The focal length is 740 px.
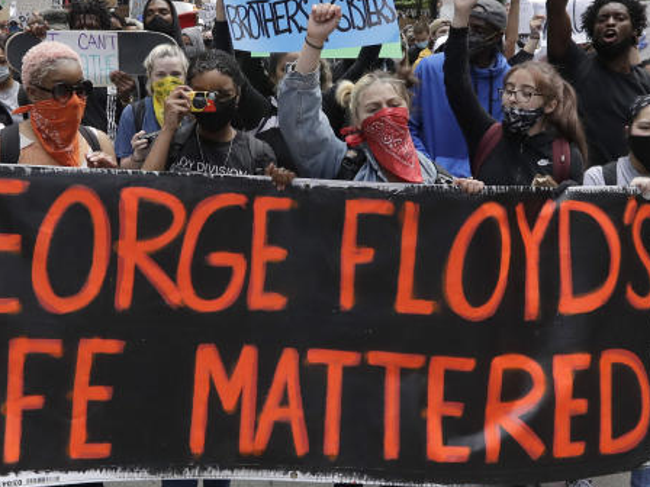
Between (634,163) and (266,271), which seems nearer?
(266,271)

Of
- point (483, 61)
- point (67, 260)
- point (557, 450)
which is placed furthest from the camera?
point (483, 61)

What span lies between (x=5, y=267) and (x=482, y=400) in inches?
70.9

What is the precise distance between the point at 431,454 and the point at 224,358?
841mm

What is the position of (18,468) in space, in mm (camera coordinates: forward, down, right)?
(2425, 785, -1059)

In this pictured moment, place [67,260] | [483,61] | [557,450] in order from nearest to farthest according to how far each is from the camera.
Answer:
[67,260], [557,450], [483,61]

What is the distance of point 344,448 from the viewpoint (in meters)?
2.75

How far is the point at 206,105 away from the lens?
8.61 ft

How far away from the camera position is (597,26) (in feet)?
13.8

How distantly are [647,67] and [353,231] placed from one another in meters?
5.89

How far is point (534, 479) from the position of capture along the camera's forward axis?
2.90m

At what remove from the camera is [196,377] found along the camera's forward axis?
8.59 feet

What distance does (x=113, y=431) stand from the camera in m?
2.54

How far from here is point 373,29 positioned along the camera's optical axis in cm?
413

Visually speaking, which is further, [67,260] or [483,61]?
[483,61]

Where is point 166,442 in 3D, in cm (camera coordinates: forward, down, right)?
(260, 72, -57)

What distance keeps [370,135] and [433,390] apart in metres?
1.00

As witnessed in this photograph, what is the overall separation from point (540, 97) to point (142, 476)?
221 cm

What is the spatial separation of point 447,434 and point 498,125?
1465mm

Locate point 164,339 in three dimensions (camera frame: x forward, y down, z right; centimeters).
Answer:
(259, 35, -57)

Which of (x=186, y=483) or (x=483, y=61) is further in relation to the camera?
(x=483, y=61)

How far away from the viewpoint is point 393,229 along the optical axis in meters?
2.79

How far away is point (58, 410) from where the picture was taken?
2486 mm
